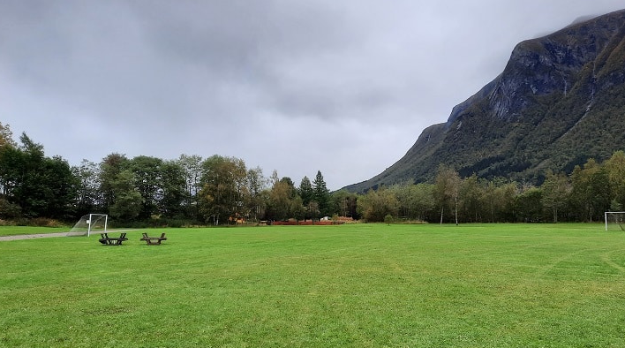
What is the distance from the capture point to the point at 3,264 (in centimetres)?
1599

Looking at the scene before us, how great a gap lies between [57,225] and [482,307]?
243 feet

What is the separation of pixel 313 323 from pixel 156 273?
8.84m

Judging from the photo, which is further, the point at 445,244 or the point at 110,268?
the point at 445,244

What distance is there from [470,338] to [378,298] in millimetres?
3292

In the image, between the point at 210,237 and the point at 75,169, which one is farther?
the point at 75,169

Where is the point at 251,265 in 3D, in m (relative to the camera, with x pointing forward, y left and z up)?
(16.04, 2.63, -3.95)

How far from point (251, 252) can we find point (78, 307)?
12.4 metres

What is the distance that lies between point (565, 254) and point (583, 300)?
10805 millimetres

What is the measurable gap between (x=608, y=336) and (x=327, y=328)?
5.32 meters

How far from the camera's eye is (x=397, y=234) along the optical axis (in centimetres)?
3858

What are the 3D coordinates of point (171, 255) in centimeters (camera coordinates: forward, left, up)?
(1994, 748, -435)

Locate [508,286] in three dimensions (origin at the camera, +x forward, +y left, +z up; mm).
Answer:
(11085, -6009, -3456)

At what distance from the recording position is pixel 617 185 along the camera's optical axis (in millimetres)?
72037

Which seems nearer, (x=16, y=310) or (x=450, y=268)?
(x=16, y=310)

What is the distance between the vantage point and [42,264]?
1618 centimetres

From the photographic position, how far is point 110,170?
260 ft

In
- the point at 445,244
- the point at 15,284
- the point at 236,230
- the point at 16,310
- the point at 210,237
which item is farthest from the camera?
the point at 236,230

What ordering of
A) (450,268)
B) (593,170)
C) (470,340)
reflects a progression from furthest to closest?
(593,170) → (450,268) → (470,340)

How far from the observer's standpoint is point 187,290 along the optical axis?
36.7ft

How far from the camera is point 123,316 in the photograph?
27.8 feet

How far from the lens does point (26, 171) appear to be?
2678 inches

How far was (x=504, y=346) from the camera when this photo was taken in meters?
6.38
